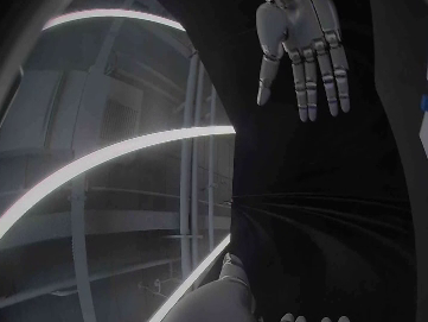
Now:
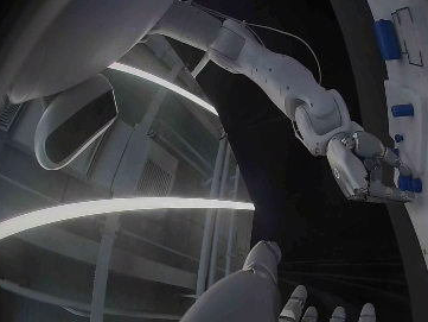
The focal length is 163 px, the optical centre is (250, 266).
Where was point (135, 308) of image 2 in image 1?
[120, 264]
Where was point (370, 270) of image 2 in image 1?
[367, 209]
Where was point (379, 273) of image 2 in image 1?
[377, 215]
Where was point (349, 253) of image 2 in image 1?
[344, 187]
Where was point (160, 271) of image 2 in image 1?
[139, 218]
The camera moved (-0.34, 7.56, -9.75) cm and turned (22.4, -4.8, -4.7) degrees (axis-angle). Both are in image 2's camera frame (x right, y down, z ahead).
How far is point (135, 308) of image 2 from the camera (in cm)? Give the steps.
Same point in image 1: (120, 264)
Lens distortion: too large to triangulate
Depth by eye ≈ 179.9 cm
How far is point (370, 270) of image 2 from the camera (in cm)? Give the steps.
Same point in image 1: (367, 209)
Lens distortion: too large to triangulate
Depth by eye ≈ 80.1 cm
